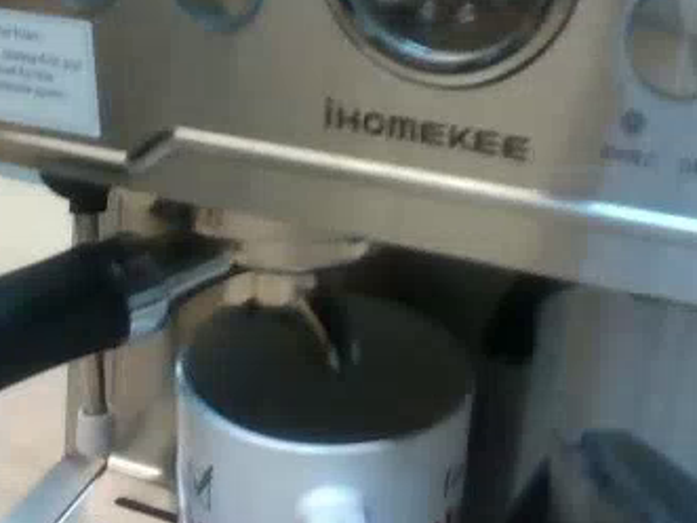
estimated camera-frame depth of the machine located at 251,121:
0.250 meters.
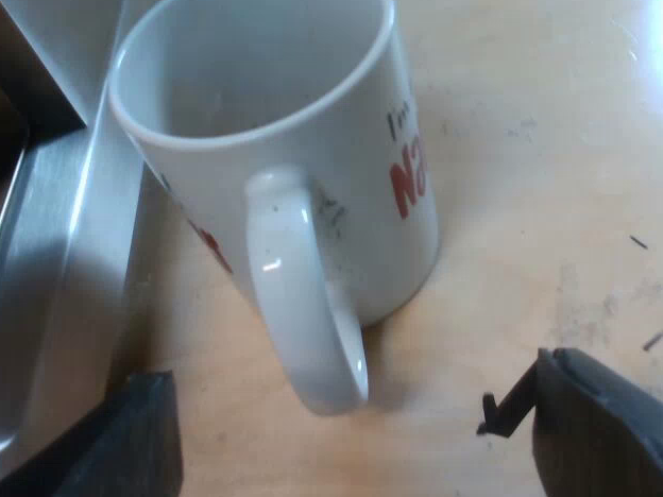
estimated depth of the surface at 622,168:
0.237 meters.
